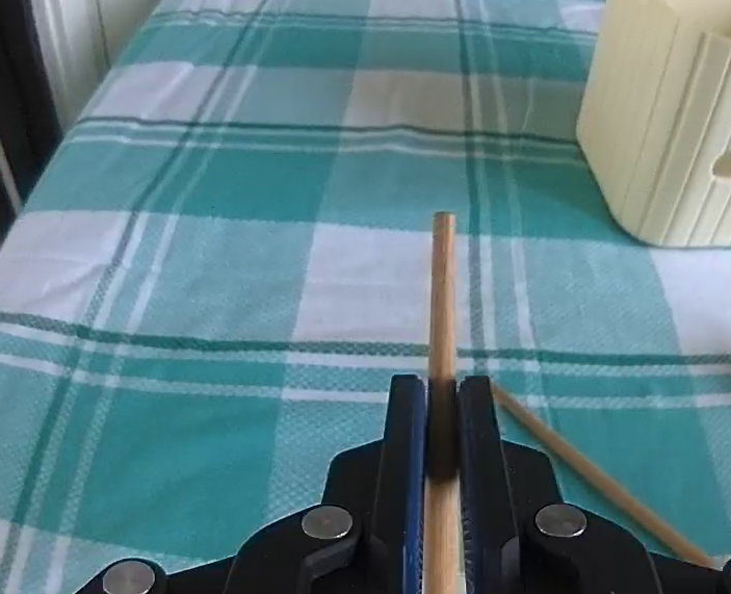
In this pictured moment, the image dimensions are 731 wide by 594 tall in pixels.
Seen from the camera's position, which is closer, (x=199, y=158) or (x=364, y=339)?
(x=364, y=339)

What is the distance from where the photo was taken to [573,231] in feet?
1.05

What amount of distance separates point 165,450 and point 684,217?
264 millimetres

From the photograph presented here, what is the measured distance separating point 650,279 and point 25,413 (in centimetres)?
29.6

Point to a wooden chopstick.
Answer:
(441, 293)

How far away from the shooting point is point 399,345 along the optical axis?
271 mm

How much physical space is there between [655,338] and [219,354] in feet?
0.63

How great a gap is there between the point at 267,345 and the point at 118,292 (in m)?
0.08

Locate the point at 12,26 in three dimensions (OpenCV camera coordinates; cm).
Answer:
(-40.1, -28.4, 59.1)

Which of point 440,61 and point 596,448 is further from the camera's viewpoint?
point 440,61

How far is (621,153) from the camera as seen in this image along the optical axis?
0.31 metres

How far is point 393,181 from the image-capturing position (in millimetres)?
344

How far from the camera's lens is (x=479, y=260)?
305mm

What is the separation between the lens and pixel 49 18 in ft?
1.95

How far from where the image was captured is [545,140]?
378mm

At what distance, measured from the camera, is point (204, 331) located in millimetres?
275

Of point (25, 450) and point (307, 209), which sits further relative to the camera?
point (307, 209)

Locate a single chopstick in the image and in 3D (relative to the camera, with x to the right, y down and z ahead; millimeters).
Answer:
[597, 481], at (85, 71, 224)

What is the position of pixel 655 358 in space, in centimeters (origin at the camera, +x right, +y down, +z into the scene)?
(12.8, 2.9, 26.5)
